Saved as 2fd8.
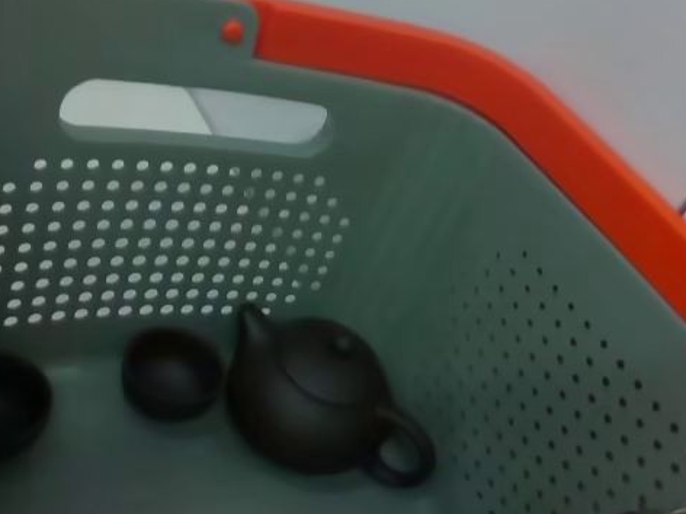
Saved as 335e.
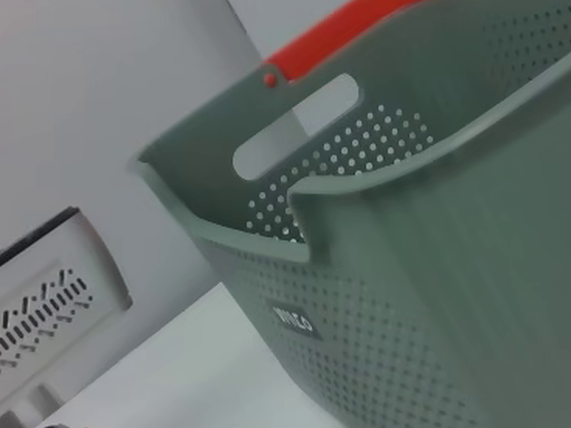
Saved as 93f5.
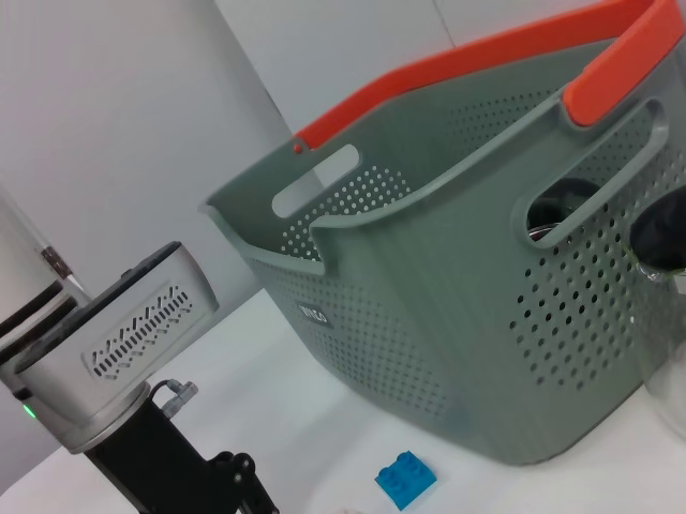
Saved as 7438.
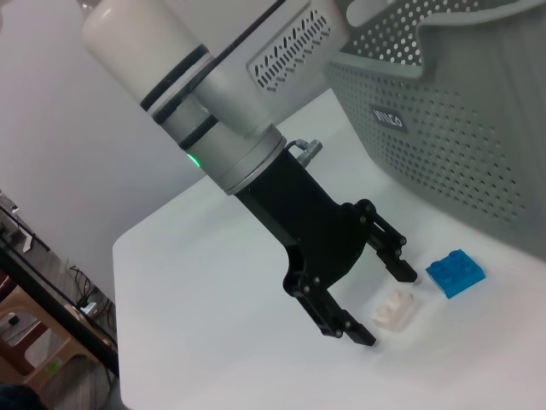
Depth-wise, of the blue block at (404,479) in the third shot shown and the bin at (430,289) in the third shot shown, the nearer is the bin.
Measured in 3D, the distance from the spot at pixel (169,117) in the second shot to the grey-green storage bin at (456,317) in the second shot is 0.60 m.
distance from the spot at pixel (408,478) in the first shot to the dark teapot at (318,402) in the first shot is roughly 0.07 m
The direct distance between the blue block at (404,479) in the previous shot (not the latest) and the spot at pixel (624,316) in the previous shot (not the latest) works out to 0.17 m.
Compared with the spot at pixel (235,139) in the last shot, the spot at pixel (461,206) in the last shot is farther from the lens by 0.09 m.
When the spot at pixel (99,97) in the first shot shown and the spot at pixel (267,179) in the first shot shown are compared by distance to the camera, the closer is the spot at pixel (267,179) in the first shot shown.
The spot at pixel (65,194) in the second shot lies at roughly 0.86 m from the camera.
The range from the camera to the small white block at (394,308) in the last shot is 0.40 m.
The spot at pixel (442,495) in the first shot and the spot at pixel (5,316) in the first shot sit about 0.22 m from each other.
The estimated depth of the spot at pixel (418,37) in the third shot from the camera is 0.62 m.
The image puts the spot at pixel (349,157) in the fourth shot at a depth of 0.62 m.
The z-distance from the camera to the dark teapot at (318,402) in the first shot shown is 0.39 m.
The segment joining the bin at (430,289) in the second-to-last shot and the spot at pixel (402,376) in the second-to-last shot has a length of 0.10 m.
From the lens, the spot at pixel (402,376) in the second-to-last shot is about 0.42 m away.
